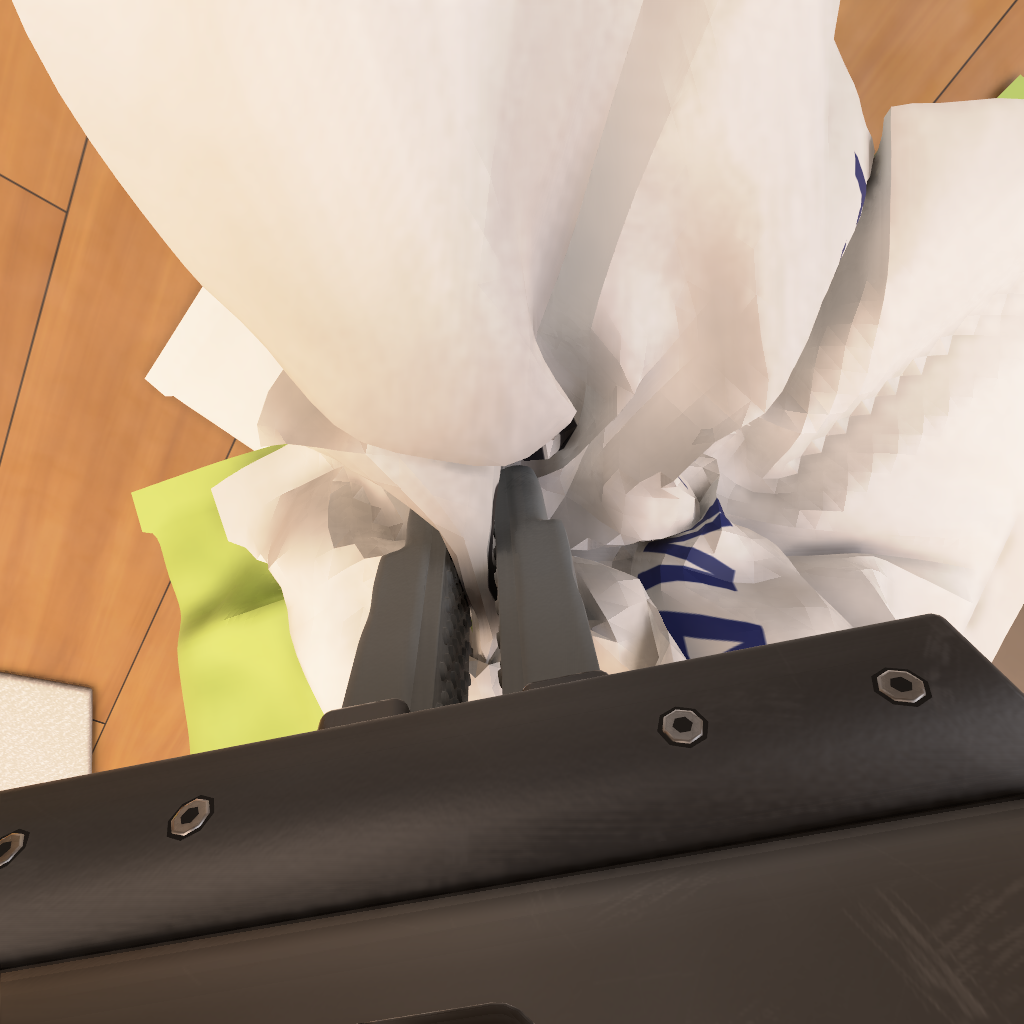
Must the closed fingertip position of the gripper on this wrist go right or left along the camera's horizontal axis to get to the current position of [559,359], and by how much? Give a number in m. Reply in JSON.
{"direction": "right", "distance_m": 0.018}

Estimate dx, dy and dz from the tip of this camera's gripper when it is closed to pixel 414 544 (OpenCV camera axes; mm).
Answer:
(-12, 8, -30)

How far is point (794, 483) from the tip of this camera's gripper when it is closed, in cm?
9.7

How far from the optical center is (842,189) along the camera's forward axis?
12.4 cm

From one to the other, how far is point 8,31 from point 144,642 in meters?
0.440

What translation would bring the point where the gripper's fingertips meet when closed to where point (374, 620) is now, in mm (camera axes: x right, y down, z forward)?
(-16, 20, -49)

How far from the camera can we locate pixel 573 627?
9.1 centimetres

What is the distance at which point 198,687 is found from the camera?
0.649ft

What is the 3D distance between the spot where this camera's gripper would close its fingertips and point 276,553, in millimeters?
59

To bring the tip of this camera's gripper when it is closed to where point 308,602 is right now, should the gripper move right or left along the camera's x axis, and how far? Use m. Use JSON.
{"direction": "left", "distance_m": 0.047}

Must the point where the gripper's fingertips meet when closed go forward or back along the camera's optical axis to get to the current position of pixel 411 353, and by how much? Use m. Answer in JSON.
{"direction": "back", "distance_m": 0.068}

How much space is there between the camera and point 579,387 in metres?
0.137

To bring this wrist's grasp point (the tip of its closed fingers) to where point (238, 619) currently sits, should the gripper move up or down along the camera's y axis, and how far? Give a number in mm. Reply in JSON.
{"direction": "down", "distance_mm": 34}

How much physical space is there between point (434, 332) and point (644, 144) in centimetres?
5.4

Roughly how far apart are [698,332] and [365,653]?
0.094 metres

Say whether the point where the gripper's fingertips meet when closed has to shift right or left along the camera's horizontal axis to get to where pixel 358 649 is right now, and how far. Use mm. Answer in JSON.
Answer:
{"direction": "left", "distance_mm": 18}

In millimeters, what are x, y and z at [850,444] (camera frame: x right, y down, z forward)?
(101, -20, 177)

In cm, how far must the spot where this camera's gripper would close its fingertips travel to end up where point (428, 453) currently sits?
4.9

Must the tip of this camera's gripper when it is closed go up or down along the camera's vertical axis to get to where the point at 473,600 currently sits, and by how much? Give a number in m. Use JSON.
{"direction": "down", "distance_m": 0.019}

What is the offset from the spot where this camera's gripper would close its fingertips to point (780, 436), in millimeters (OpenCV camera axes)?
(84, -21, 16)
